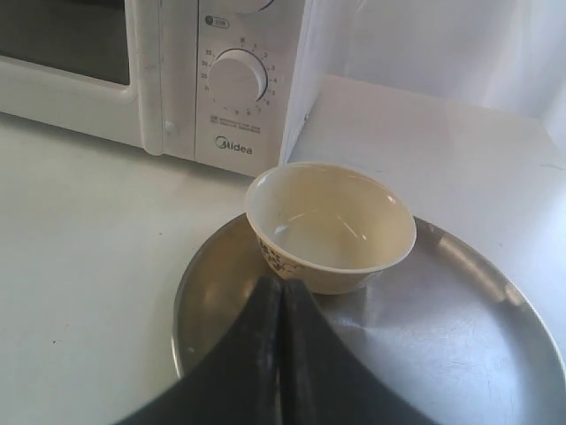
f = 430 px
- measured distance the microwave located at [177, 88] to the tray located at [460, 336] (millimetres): 298
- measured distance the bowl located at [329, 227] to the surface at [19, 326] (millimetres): 241
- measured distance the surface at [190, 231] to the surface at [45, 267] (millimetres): 110
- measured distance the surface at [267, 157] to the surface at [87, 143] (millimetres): 205
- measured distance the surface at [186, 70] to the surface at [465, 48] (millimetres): 527
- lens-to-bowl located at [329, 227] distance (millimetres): 385
